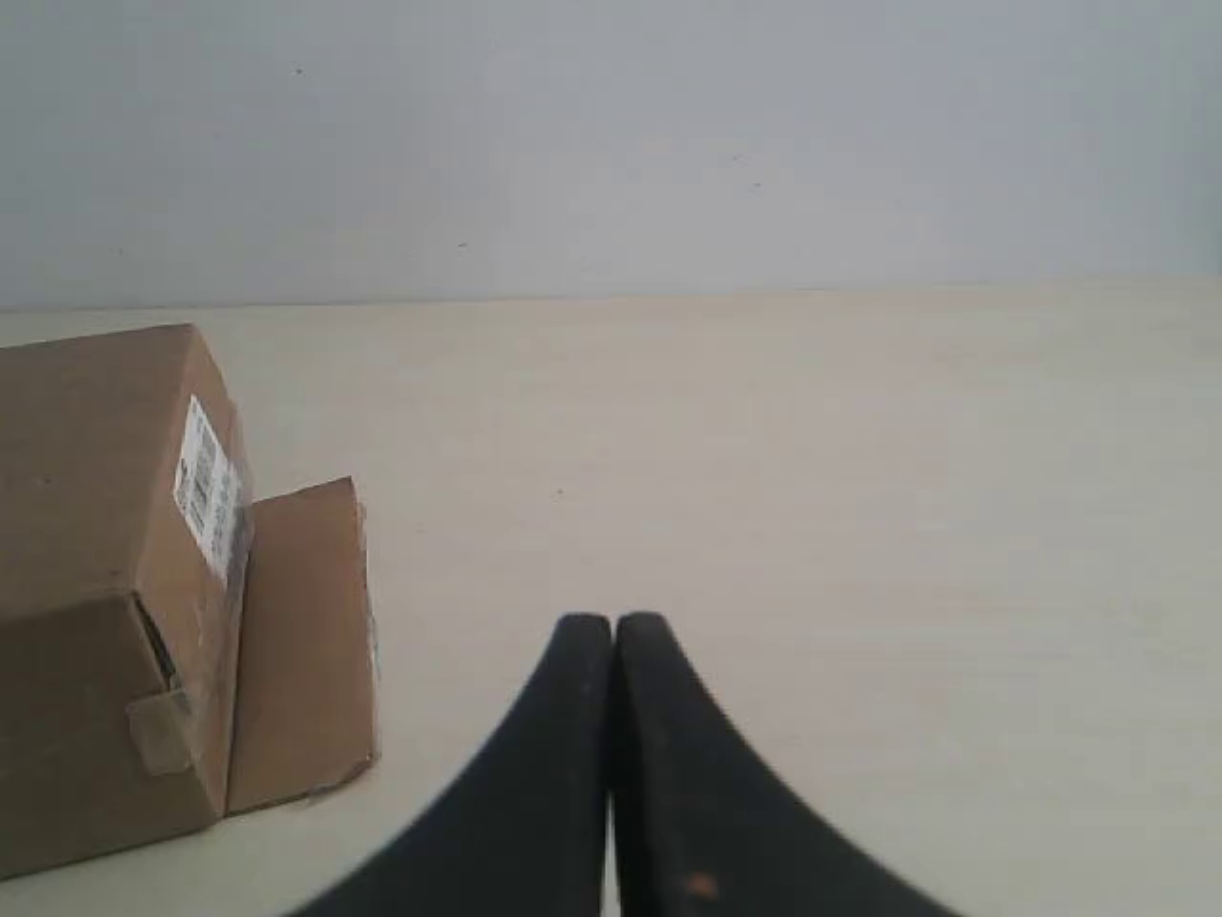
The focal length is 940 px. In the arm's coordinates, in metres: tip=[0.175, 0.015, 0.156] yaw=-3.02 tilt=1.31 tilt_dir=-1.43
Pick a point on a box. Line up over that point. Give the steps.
Box: pixel (96, 575)
Going straight down, the gripper lands: below the picture
Offset right in the picture ~ -0.149 m
Offset up in the picture ~ 0.117 m
Picture right, in the arm's axes = (cos(yaw), sin(yaw)) = (cos(-3.02), sin(-3.02)) = (-0.993, -0.121)
Picture up, in the arm's axes = (-sin(yaw), cos(yaw)) = (0.121, -0.993)
Move = offset right * picture right + offset up * picture up = -0.149 * (-0.993, -0.121) + 0.117 * (0.121, -0.993) = (0.162, -0.098) m
Goal = tip + move = (0.175, 0.015) + (0.162, -0.098) = (0.337, -0.083) m
Length of the move = sqrt(0.162**2 + (-0.098)**2) = 0.189 m
Lined up already (within 0.02 m)? 0.189 >= 0.02, so no
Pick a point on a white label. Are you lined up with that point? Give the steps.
White label: pixel (207, 488)
Going straight down, the gripper lands: below the picture
Offset right in the picture ~ -0.157 m
Offset up in the picture ~ 0.201 m
Picture right, in the arm's axes = (cos(yaw), sin(yaw)) = (cos(-3.02), sin(-3.02)) = (-0.993, -0.121)
Picture up, in the arm's axes = (-sin(yaw), cos(yaw)) = (0.121, -0.993)
Move = offset right * picture right + offset up * picture up = -0.157 * (-0.993, -0.121) + 0.201 * (0.121, -0.993) = (0.180, -0.181) m
Goal = tip + move = (0.175, 0.015) + (0.180, -0.181) = (0.355, -0.166) m
Length of the move = sqrt(0.180**2 + (-0.181)**2) = 0.255 m
Lined up (within 0.02 m)? 0.255 >= 0.02, so no
